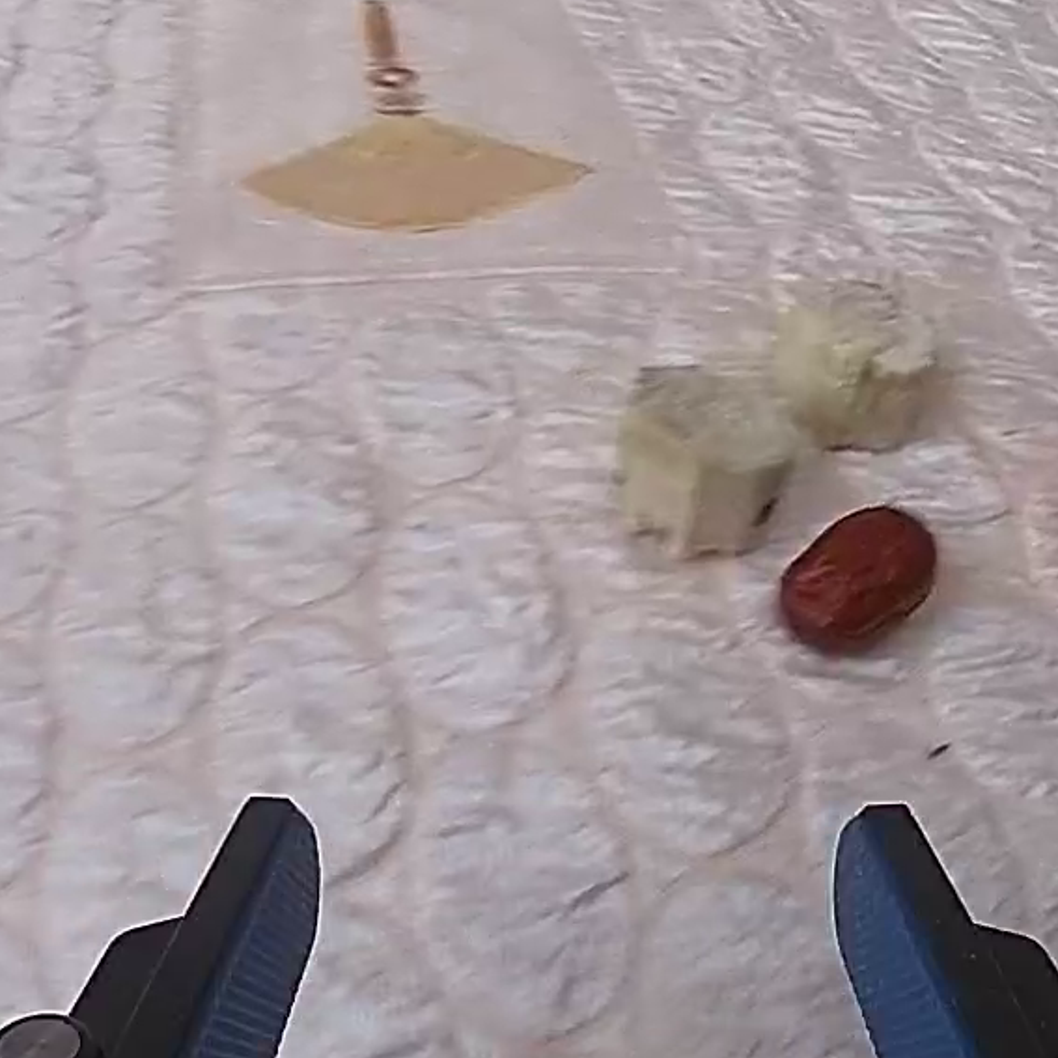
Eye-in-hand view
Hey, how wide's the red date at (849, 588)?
0.7 inches
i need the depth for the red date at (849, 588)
6.8 inches
